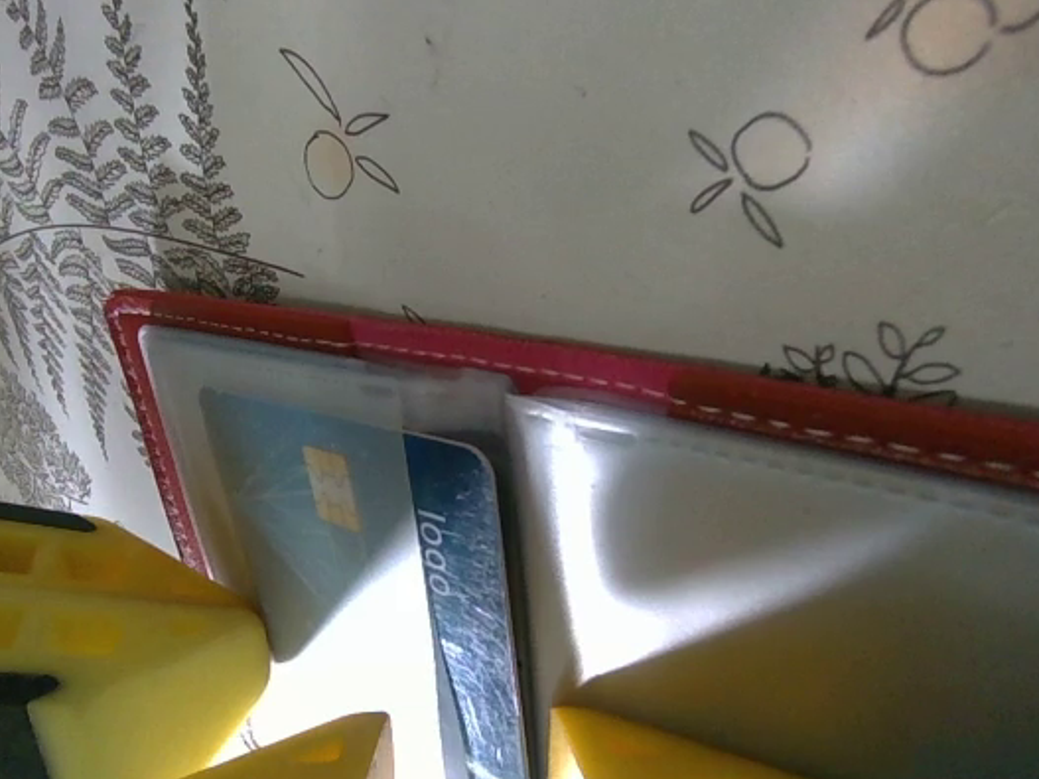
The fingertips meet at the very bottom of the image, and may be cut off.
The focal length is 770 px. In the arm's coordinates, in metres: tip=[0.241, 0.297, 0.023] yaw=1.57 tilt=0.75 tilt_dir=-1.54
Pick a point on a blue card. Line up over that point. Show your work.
Blue card: at (468, 632)
Going straight down, the gripper lands at: (501, 721)
Error right in the picture ≈ -0.005 m
Error up in the picture ≈ 0.012 m
Picture right, in the arm's axes = (cos(yaw), sin(yaw)) = (cos(1.57), sin(1.57)) = (0.001, 1.000)
Picture up, in the arm's axes = (-sin(yaw), cos(yaw)) = (-1.000, 0.001)
Move = error right · picture right + error up · picture up = -0.005 · (0.001, 1.000) + 0.012 · (-1.000, 0.001) = (-0.012, -0.005) m
Goal = tip + move = (0.241, 0.297) + (-0.012, -0.005) = (0.229, 0.292) m
Length of the move = √((-0.012)² + (-0.005)²) = 0.013 m
Lined up before the move (within 0.02 m)? 0.013 < 0.02, so yes
